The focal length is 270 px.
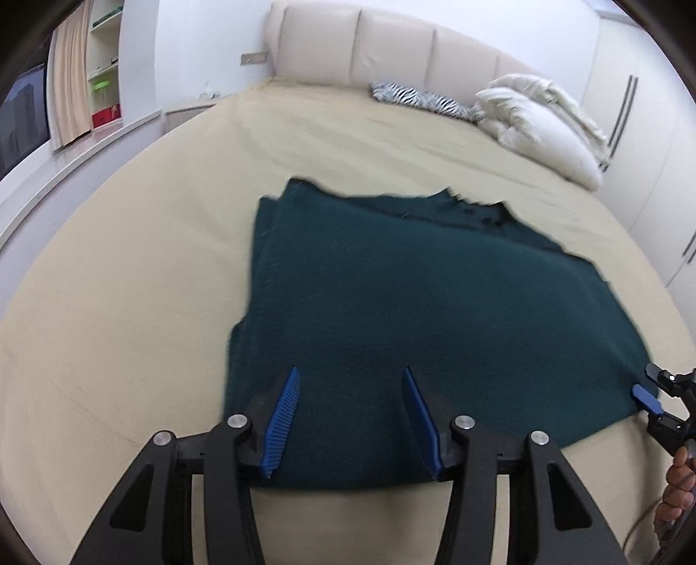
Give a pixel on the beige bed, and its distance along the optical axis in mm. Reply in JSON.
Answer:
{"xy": [131, 283], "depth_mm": 174}

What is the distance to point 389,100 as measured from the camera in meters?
1.069

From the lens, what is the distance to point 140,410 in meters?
0.115

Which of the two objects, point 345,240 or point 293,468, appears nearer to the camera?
point 293,468

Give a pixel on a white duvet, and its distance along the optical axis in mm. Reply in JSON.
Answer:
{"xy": [544, 126], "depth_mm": 683}

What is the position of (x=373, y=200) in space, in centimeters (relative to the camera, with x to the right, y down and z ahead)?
(2.8, -10.2, 26.5)

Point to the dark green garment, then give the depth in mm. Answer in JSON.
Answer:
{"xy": [435, 313], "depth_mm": 169}

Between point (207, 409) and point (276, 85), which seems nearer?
point (207, 409)

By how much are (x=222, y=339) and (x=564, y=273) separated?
1.144 ft

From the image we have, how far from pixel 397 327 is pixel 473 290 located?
0.078 meters

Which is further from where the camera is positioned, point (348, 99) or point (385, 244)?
point (348, 99)

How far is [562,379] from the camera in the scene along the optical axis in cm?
14.7

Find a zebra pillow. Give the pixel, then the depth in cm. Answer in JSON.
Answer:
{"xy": [418, 98], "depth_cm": 107.5}

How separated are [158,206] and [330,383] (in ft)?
0.958

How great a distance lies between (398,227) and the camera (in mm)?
226

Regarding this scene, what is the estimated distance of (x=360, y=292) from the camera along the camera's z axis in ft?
0.567

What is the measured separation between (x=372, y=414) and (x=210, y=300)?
5.42 inches

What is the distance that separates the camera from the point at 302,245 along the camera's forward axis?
0.195m

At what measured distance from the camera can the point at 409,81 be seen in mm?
1171

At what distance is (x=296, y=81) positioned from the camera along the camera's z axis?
3.905 ft

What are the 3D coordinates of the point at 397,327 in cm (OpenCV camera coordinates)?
(3.0, 1.7, 15.8)
